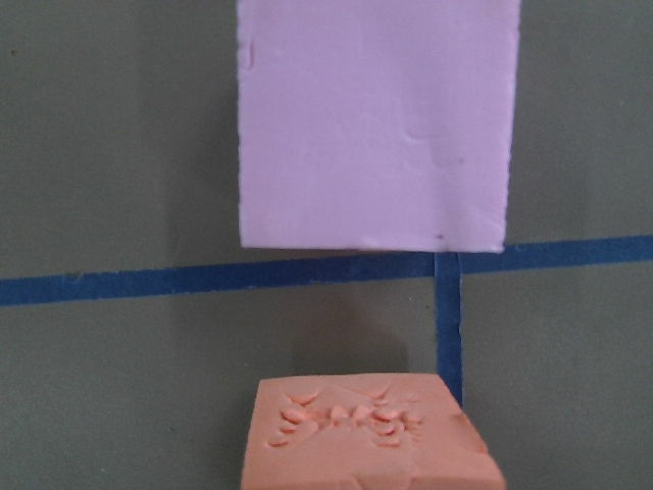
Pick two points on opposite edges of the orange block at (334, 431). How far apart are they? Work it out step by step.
Physical size ≈ 6.0 cm
Opposite edges: (249, 431), (476, 431)
Size in pixels = 476 − 249 = 227 px
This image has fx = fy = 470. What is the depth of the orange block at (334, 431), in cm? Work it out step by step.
Depth = focal length × physical size ÷ size in pixels = 470 × 6.0 ÷ 227 = 12.4 cm
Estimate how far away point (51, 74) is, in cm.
15.8
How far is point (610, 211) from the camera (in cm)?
17.3
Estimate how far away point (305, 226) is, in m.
0.110
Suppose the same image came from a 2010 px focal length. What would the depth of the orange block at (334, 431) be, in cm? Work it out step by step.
Depth = focal length × physical size ÷ size in pixels = 2010 × 6.0 ÷ 227 = 53.1 cm
